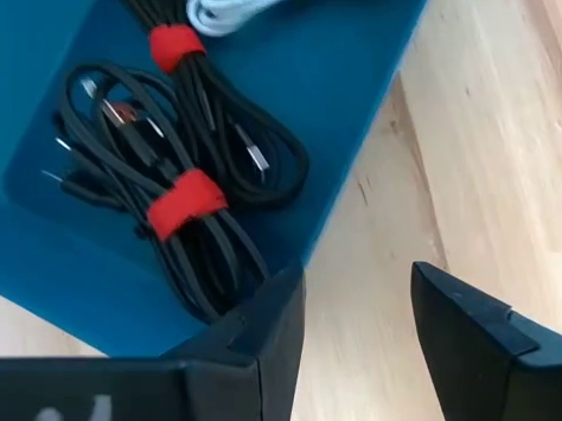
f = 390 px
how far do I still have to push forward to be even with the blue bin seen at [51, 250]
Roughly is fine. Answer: 0.06 m
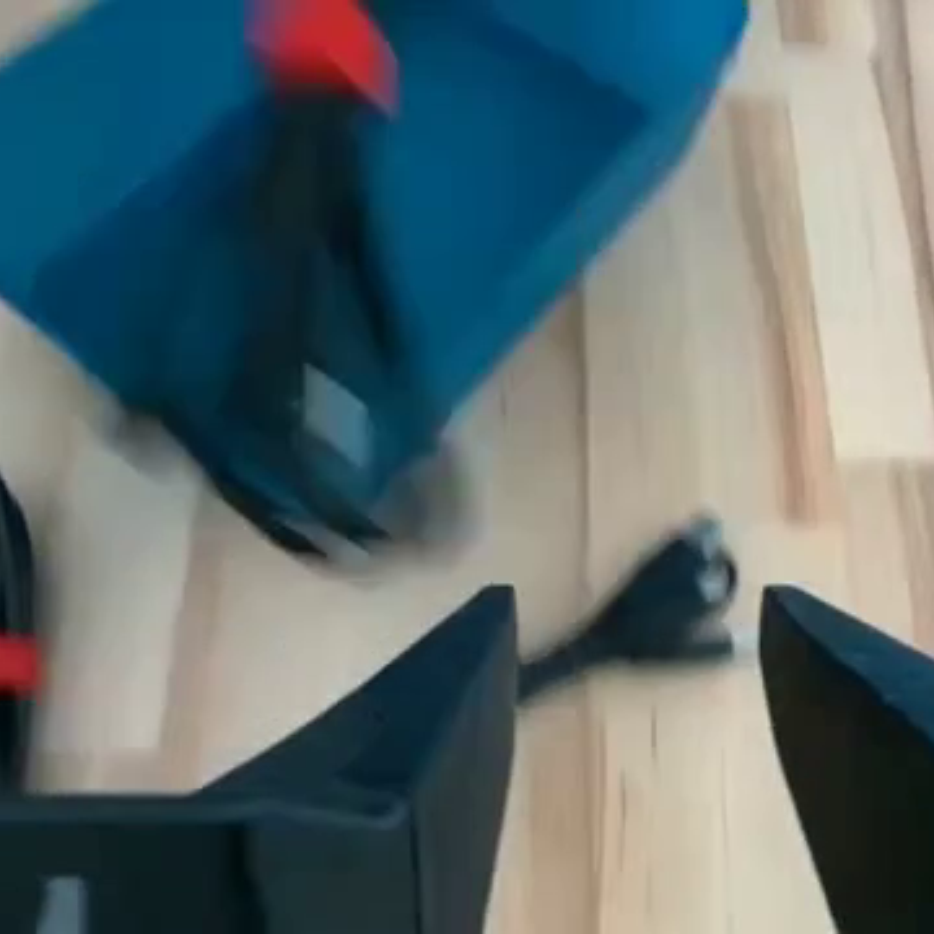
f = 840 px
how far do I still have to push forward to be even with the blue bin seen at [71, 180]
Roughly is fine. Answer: 0.24 m
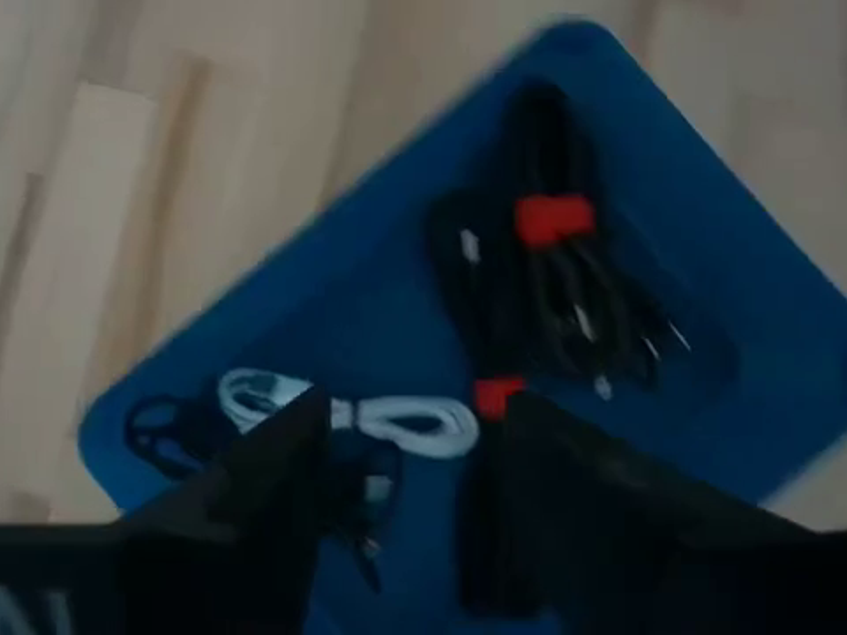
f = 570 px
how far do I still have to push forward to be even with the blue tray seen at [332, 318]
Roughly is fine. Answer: 0.16 m
